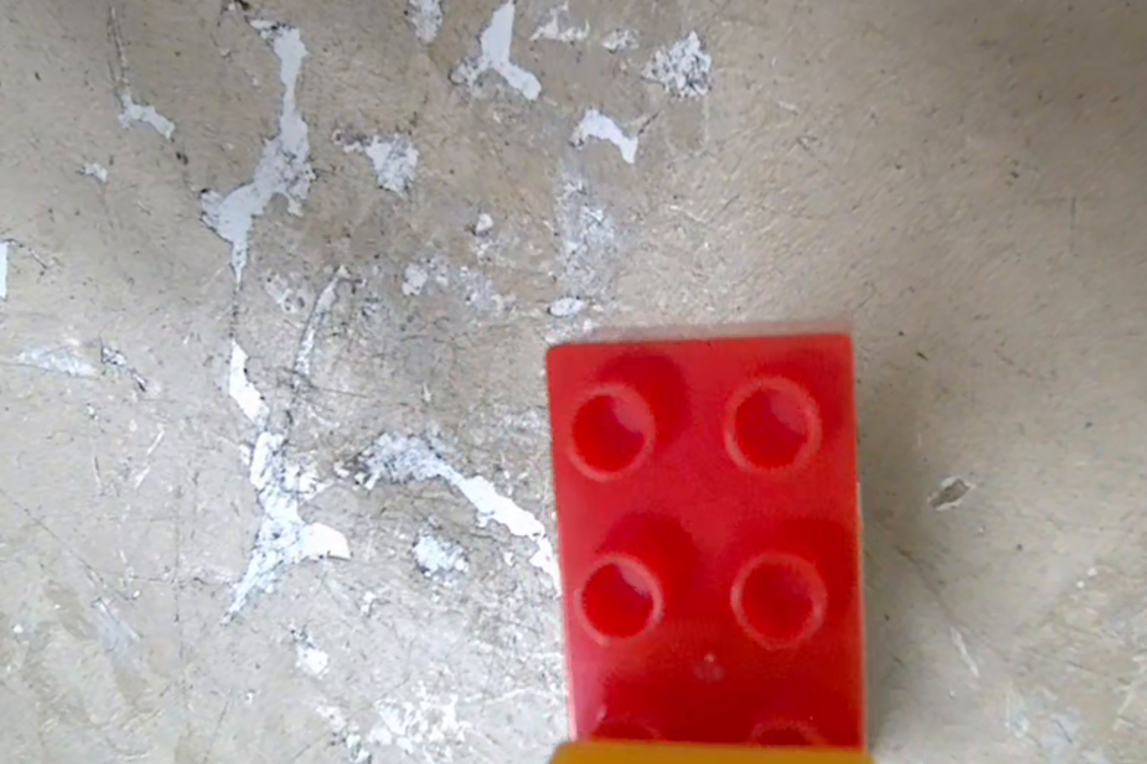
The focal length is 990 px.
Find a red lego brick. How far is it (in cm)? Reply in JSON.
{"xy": [707, 431], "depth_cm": 9.9}
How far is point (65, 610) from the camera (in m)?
0.276
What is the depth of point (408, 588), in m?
0.258
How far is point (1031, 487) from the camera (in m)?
0.228
